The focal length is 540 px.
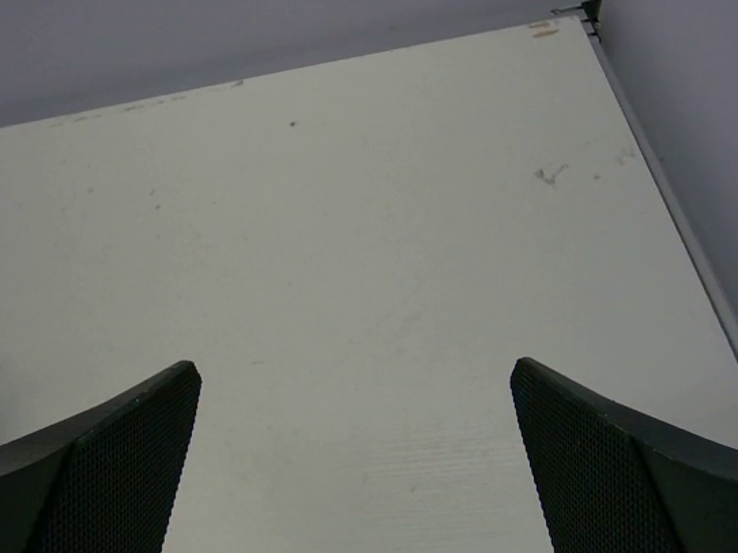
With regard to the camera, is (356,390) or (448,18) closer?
(356,390)

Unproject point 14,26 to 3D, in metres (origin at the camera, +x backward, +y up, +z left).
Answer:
(-0.684, 0.321, 0.456)

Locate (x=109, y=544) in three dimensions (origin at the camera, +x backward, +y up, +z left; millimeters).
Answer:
(-94, -49, 47)

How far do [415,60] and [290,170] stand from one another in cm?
22.6

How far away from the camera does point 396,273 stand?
52.3cm

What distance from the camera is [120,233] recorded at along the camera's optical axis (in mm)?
612

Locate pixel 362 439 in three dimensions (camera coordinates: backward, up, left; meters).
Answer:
(-0.439, -0.135, 0.005)

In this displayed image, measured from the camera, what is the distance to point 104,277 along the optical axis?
581 mm

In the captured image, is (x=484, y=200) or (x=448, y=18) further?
(x=448, y=18)

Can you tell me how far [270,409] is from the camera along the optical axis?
466mm

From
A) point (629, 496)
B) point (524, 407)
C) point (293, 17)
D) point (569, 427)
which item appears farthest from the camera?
point (293, 17)

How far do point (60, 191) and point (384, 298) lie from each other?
45.6cm

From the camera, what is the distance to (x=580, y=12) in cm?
70.7

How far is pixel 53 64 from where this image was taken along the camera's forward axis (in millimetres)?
731

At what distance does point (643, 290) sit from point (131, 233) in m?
0.535

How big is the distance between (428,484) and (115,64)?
0.686 metres

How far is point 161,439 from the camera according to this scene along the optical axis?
12.0 centimetres

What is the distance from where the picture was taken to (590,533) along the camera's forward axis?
0.099 metres

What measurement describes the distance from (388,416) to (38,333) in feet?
1.266

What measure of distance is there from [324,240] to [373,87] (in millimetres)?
237

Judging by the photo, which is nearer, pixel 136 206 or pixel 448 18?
pixel 136 206

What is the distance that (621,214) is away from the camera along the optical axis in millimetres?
518

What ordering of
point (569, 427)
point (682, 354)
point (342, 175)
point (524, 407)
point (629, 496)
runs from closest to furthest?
point (629, 496), point (569, 427), point (524, 407), point (682, 354), point (342, 175)
